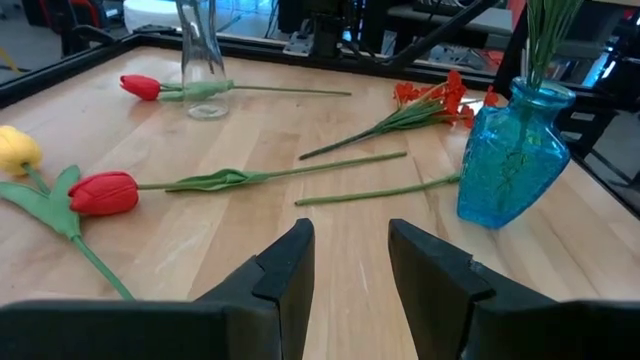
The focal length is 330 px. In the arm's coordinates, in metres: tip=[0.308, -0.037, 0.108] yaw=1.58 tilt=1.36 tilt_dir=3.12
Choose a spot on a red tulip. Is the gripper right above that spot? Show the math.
Red tulip: pixel (143, 86)
Going straight down, the gripper lands: below the picture
Gap right in the picture ≈ -0.243 m
Gap up in the picture ≈ 0.350 m
Picture right, in the arm's axes = (cos(yaw), sin(yaw)) = (cos(1.58), sin(1.58)) = (-0.009, 1.000)
Picture up, in the arm's axes = (-sin(yaw), cos(yaw)) = (-1.000, -0.009)
Move = gap right × picture right + gap up × picture up = -0.243 × (-0.009, 1.000) + 0.350 × (-1.000, -0.009) = (-0.348, -0.246) m
Target = tip + move = (0.308, -0.037) + (-0.348, -0.246) = (-0.040, -0.283) m
Distance to move = √((-0.348)² + (-0.246)²) = 0.426 m
Lined up (within 0.02 m)? 0.426 ≥ 0.02, so no
